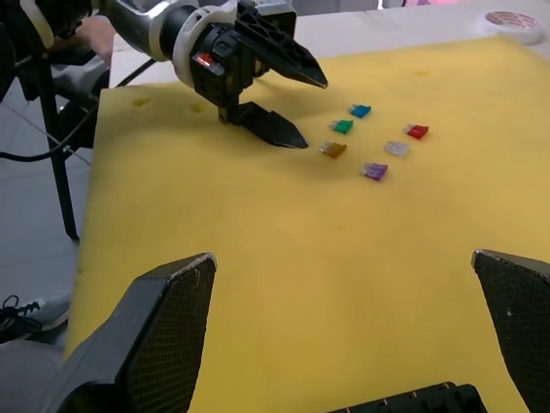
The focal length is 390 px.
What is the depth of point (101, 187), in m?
0.287
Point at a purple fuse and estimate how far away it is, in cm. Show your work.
Position in the image: (372, 170)
Opposite edges: (361, 169), (384, 173)
Span in pixels = sqrt((384 - 361)^2 + (173 - 169)^2) = 23 px
Physical span ≈ 1.9 cm
Depth = focal length * physical span / span in pixels = 390 * 1.9 / 23 = 32.2 cm
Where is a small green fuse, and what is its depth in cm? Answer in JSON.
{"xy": [342, 126], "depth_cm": 34.4}
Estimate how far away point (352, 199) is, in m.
0.276
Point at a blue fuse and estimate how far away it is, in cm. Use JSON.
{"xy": [360, 111], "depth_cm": 36.6}
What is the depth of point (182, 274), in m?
0.079
